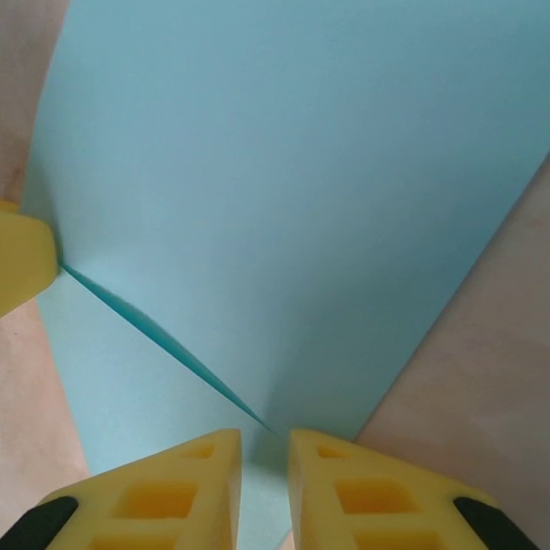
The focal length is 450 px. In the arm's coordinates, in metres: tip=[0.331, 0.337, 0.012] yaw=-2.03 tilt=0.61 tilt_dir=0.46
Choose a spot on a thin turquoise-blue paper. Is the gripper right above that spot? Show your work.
Thin turquoise-blue paper: at (283, 177)
Spot straight below the gripper: (277, 441)
Offset right in the image ≈ 0.002 m
Offset up in the image ≈ 0.056 m
Image right, in the arm's axes = (cos(yaw), sin(yaw)) = (cos(-2.03), sin(-2.03)) = (-0.443, -0.896)
Image up, in the arm's axes = (-sin(yaw), cos(yaw)) = (0.896, -0.443)
Move = offset right × image right + offset up × image up = 0.002 × (-0.443, -0.896) + 0.056 × (0.896, -0.443) = (0.049, -0.027) m
Goal = tip + move = (0.331, 0.337) + (0.049, -0.027) = (0.380, 0.310) m
Distance to move = √(0.049² + (-0.027)²) = 0.056 m
Lined up (within 0.02 m)? 0.056 ≥ 0.02, so no
